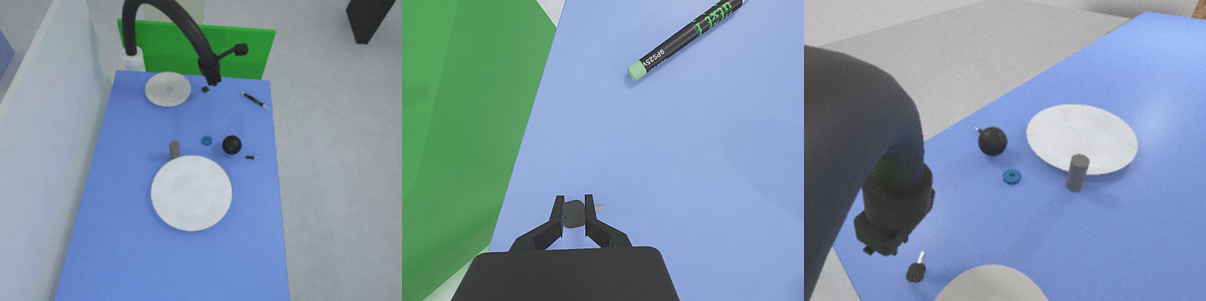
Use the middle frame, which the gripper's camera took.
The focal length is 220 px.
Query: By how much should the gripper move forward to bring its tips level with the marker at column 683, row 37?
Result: ~5.0 cm
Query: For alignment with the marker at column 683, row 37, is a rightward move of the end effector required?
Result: yes
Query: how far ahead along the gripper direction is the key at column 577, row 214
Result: ~3.4 cm
